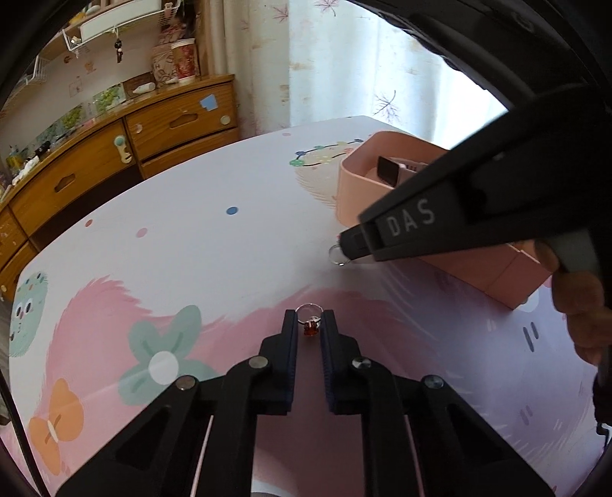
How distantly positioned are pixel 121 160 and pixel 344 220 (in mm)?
670

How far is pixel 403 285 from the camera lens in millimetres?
146

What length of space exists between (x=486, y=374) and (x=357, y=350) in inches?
4.00

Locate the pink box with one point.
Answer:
(383, 191)

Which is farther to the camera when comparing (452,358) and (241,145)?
(241,145)

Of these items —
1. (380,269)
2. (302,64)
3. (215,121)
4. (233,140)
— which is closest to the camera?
(380,269)

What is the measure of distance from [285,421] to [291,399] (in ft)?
0.14

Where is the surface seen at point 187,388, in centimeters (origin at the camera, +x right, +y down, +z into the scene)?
(-3.9, 4.3, 6.3)

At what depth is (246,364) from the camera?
0.250 feet

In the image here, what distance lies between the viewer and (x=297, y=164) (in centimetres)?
24.4

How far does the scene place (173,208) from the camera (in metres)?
0.20

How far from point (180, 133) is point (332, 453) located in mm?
754

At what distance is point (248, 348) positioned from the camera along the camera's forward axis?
119mm

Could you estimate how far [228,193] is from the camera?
0.683 feet

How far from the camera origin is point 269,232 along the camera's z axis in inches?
6.92

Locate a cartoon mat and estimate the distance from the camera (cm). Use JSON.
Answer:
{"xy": [172, 268], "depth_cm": 15.3}

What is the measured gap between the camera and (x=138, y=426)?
0.04m

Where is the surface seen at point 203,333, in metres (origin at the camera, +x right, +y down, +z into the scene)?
(-0.059, 0.043, 0.123)

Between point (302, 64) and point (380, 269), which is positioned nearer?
point (380, 269)

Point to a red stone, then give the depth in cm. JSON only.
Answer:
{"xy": [310, 323], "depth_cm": 12.3}
